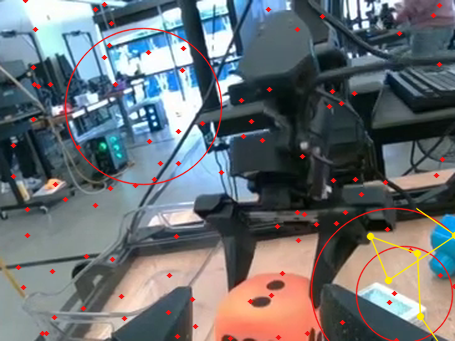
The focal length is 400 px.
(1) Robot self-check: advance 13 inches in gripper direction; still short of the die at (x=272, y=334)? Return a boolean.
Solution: false
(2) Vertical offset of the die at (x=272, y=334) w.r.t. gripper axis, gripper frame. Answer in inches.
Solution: down: 4.8
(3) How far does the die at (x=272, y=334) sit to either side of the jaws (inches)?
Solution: right: 1.2
